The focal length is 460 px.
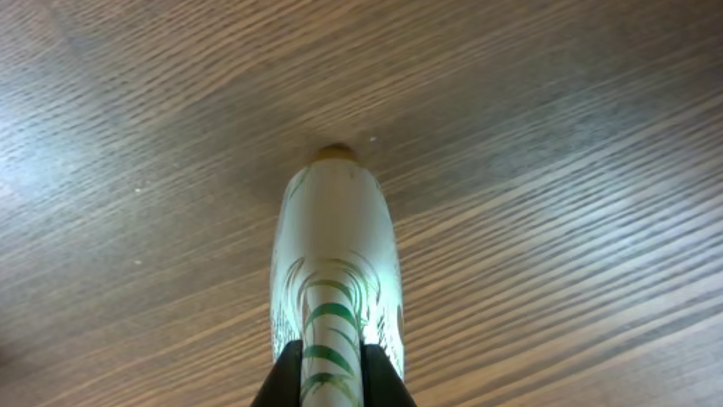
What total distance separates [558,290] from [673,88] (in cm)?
12.7

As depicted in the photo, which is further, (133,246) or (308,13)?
(133,246)

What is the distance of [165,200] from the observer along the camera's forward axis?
0.245 metres

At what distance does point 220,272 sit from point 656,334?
27.7cm

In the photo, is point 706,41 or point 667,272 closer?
point 706,41

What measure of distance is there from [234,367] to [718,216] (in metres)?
0.304

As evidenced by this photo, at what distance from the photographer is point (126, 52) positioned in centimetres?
21.7

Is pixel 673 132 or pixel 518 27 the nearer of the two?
pixel 518 27

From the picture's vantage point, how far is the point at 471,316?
284 millimetres

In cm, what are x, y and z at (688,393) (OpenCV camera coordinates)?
(22.3, 13.0, 31.8)

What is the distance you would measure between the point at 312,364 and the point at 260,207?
0.188 metres

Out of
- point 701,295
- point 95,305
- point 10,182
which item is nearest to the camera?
point 10,182

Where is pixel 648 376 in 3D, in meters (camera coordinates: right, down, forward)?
(0.191, 0.116, 0.310)

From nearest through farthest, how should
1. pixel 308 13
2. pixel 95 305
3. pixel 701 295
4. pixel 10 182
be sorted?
pixel 308 13, pixel 10 182, pixel 95 305, pixel 701 295

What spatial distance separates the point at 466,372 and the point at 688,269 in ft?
0.488

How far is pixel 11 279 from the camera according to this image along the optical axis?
0.843ft

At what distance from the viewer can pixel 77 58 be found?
0.216m

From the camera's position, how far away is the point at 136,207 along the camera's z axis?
0.246 m

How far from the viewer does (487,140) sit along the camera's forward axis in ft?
0.800

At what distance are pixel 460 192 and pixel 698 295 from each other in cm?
17.0

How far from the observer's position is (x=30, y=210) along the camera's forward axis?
0.797 ft

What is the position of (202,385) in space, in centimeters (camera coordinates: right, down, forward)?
(-10.4, 11.8, 29.2)

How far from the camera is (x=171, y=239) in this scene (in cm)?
25.4
